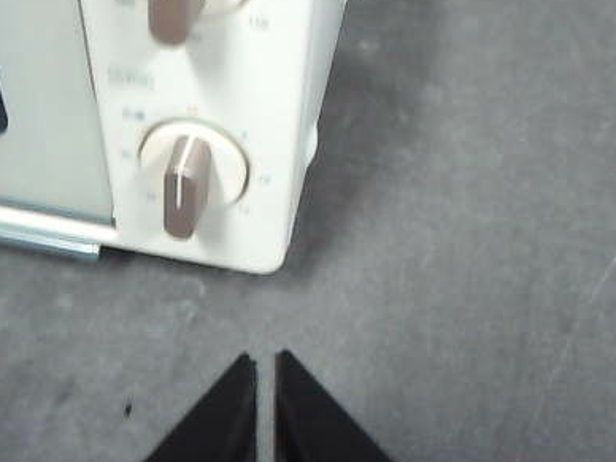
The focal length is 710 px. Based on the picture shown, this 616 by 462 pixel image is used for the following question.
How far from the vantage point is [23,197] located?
0.266 metres

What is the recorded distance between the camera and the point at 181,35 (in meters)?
0.174

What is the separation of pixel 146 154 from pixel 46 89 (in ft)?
0.123

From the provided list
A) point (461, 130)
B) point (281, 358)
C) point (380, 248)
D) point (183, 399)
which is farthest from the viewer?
point (461, 130)

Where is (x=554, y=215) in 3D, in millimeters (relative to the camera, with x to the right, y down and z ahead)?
(115, -8, 344)

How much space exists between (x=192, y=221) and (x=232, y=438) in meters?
0.141

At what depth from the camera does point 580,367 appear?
291mm

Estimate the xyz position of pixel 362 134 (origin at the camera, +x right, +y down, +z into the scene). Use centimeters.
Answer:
(2.8, -5.0, 36.9)

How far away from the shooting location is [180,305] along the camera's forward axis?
289mm

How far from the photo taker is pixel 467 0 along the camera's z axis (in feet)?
1.512

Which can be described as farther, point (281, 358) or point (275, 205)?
point (275, 205)

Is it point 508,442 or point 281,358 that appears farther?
point 508,442

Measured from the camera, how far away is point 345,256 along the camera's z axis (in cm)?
31.5

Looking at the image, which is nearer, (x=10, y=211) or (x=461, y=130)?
(x=10, y=211)

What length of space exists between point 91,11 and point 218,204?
76mm

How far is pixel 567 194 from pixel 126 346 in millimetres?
219

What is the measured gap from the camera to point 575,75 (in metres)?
0.419

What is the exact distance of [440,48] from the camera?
425 millimetres

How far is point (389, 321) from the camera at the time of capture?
29.5cm

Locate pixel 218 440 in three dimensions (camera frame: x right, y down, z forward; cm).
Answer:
(-1.1, 2.6, 8.9)

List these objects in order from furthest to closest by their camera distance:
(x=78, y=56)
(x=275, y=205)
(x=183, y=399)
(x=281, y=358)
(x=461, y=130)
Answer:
(x=461, y=130), (x=183, y=399), (x=275, y=205), (x=78, y=56), (x=281, y=358)

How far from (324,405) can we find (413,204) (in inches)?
9.73

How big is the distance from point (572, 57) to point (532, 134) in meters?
0.079
